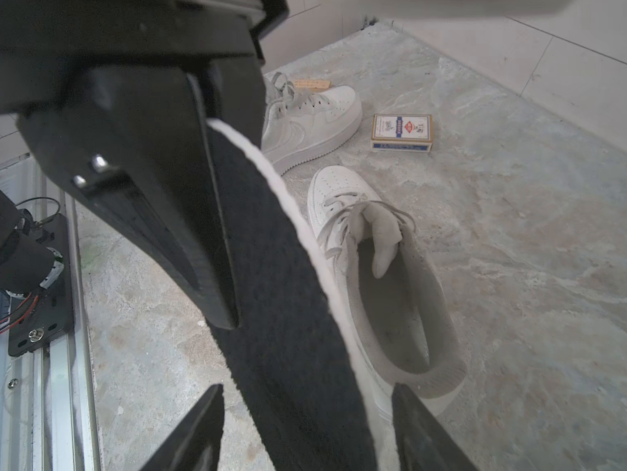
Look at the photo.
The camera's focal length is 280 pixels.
Approach-axis distance from fingertips to the card box seen at column 402, row 133, please.
Options: 24.0 centimetres | 38.8 centimetres
38.8 centimetres
Where is the card box seen at column 402, row 133 left-right relative to the gripper fingers, and how far?
Options: 14.5 centimetres right | 14.5 centimetres left
14.5 centimetres right
Determine the vertical component, in the gripper camera image, of the card box seen at column 402, row 133's offset from the gripper's pointing line.
Options: 3.3 centimetres up | 3.3 centimetres down
3.3 centimetres up
